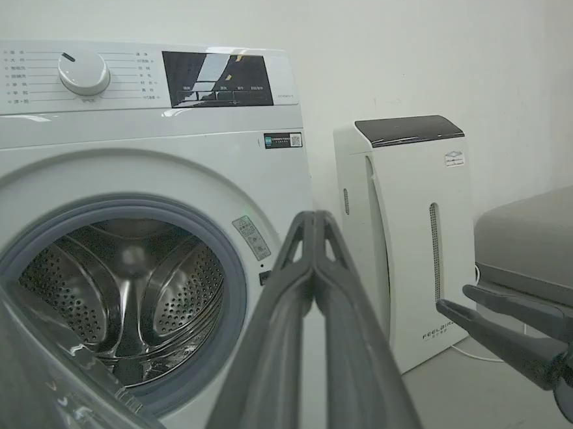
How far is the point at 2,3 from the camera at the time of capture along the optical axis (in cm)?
71.8

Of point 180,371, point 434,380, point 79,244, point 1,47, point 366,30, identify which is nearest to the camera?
point 1,47

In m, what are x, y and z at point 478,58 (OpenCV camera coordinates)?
(0.836, -0.685, 1.268)

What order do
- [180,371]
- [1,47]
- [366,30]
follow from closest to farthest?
1. [1,47]
2. [180,371]
3. [366,30]

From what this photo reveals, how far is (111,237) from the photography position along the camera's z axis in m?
0.778

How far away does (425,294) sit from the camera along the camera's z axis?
893mm

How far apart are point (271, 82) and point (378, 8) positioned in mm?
840

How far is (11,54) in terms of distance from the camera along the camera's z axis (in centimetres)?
39.7

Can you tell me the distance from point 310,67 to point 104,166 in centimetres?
78.0

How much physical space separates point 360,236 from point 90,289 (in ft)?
2.253

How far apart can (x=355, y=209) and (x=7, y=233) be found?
2.413 feet

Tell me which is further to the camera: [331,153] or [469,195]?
[331,153]

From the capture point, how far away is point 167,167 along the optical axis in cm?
46.4

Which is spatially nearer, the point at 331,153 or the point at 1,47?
the point at 1,47

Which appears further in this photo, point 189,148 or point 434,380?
point 434,380

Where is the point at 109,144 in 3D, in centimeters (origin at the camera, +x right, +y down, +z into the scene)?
(-22.9, -9.1, 42.8)

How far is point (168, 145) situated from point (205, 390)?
0.384m

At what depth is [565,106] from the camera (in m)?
1.557

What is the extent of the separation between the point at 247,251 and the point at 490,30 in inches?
59.24

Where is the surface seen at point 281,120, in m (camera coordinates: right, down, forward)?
(-0.009, -0.153, 0.513)

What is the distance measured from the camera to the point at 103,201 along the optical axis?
0.440 m

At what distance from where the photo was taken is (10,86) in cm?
39.5

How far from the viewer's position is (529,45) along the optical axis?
4.517 ft
